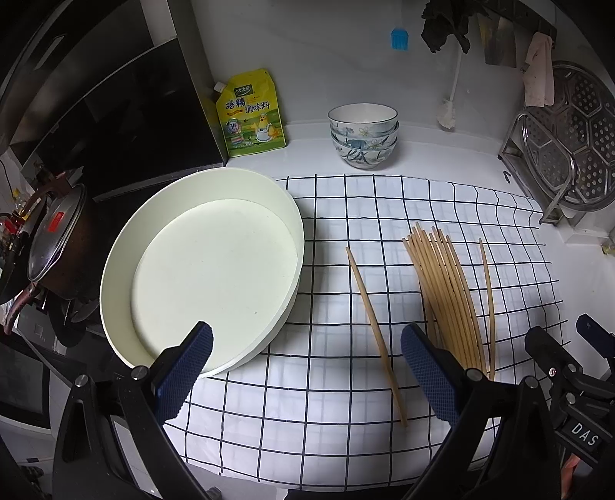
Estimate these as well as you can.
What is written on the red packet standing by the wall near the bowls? The packet standing there is yellow rather than red, and it has Chinese characters on it.
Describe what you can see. A kitchen counter holds a large, round cream container on the left and a number of thin wooden sticks, like chopsticks, on the right, over a black-and-white grid covering. Behind them are a yellow food packet and a stack of patterned bowls against the wall, with a lidded pot off to the left and a metal rack to the right. Dark gripper fingers with blue pads show at the bottom of the view.
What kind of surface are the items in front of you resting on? They are on a white kitchen counter, partly covered by a white cloth or mat with a black grid pattern.
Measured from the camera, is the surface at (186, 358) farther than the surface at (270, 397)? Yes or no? No.
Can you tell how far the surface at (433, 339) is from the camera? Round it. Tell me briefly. Approximately 0.24 m.
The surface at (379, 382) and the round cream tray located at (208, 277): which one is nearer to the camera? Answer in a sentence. The closer one is the surface at (379, 382).
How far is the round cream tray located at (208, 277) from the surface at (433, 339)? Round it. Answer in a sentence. I'd say 0.29 m.
